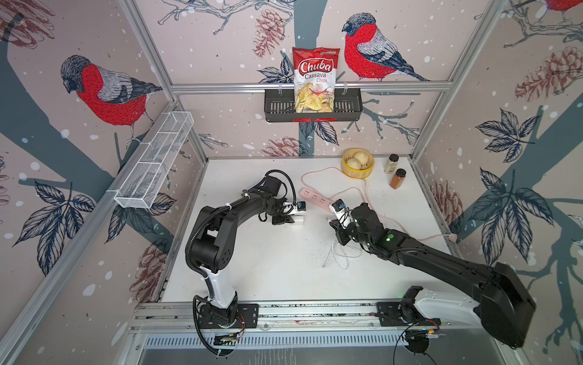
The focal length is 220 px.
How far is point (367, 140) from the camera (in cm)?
122.5
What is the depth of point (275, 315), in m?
0.758
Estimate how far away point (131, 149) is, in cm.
76.0
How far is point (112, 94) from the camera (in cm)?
68.5
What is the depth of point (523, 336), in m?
0.405
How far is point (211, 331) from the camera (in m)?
0.724
